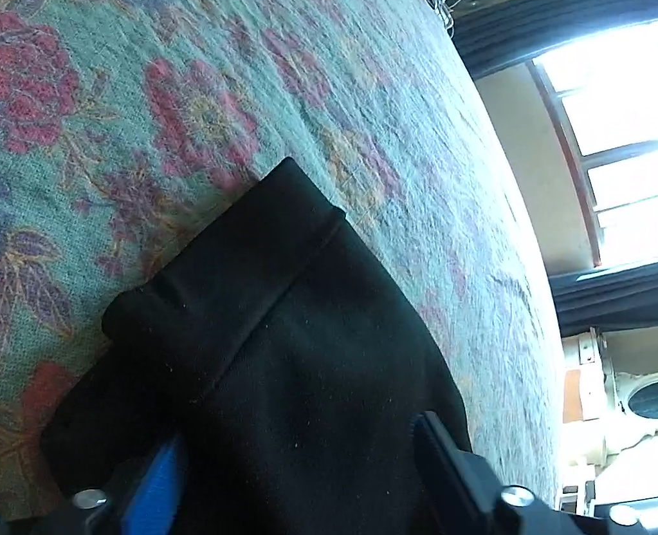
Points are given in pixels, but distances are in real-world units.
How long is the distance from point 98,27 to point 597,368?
121.48 inches

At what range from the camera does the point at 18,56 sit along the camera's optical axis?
91 mm

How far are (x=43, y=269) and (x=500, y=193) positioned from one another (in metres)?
0.984

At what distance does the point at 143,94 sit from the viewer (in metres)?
0.139

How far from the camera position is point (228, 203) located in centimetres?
16.5

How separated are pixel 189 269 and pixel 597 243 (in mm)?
3445

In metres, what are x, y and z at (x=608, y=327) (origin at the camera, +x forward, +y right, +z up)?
(2.653, 2.332, -0.404)

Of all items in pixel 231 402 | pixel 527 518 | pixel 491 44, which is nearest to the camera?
pixel 527 518

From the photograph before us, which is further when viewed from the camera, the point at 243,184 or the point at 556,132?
the point at 556,132

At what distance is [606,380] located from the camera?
2.442 meters

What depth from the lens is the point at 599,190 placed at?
2.591 meters

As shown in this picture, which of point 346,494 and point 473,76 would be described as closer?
point 346,494

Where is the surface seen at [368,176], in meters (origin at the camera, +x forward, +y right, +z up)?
(0.297, 0.030, 0.070)

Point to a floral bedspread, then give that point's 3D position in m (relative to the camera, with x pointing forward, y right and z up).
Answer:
(56, 100), at (0.104, -0.092, 0.062)

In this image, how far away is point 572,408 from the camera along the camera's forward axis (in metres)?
2.130

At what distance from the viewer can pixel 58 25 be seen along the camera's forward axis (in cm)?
10.6

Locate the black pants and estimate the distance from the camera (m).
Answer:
(300, 376), 0.147 m

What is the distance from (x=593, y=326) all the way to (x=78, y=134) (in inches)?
137.56

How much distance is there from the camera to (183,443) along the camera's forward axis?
100 mm
